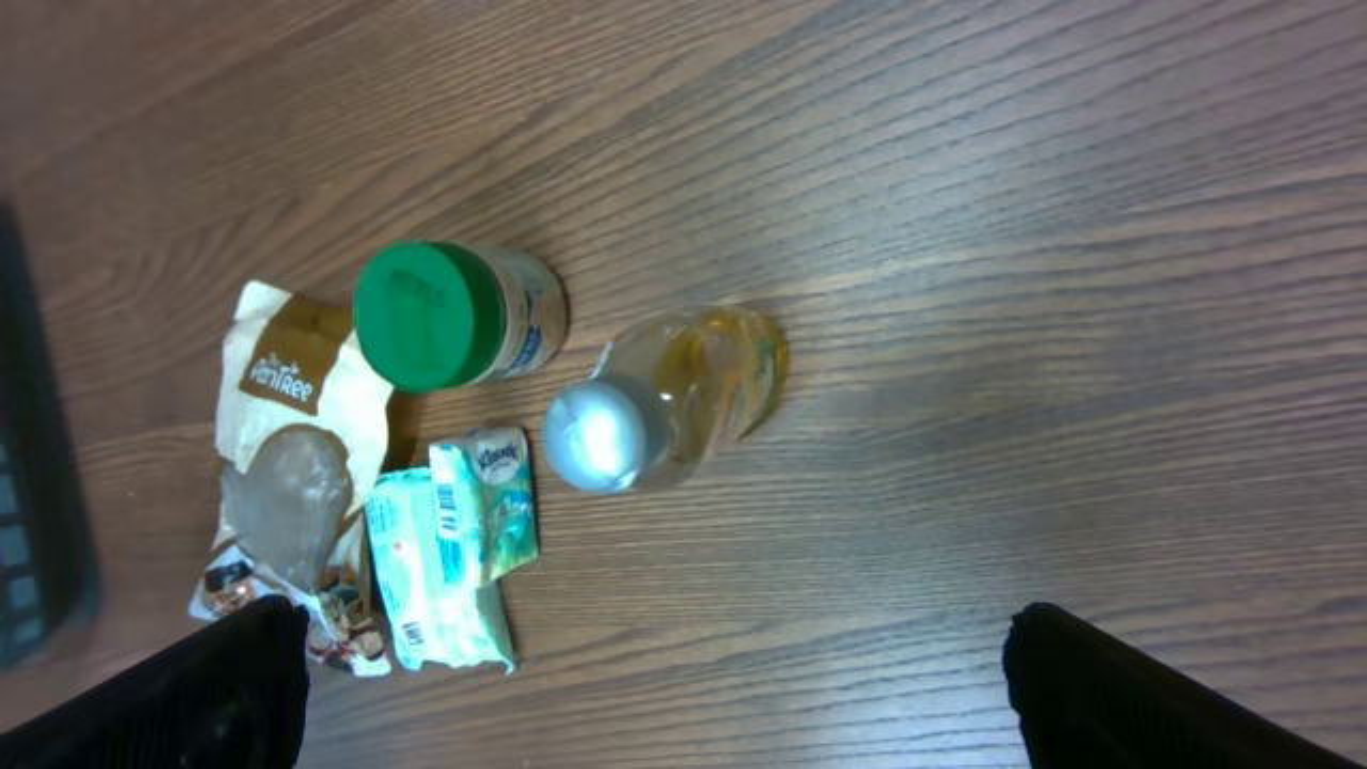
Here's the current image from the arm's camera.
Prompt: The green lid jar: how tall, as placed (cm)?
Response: roughly 8.5 centimetres

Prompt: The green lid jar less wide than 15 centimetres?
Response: yes

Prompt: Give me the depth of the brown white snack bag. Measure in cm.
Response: roughly 39.4 centimetres

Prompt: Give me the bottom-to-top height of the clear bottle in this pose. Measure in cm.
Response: roughly 16.6 centimetres

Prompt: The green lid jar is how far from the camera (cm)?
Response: roughly 29.7 centimetres

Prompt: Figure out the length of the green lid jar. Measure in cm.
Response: roughly 9.8 centimetres

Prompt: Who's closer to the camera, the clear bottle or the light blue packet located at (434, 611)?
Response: the clear bottle

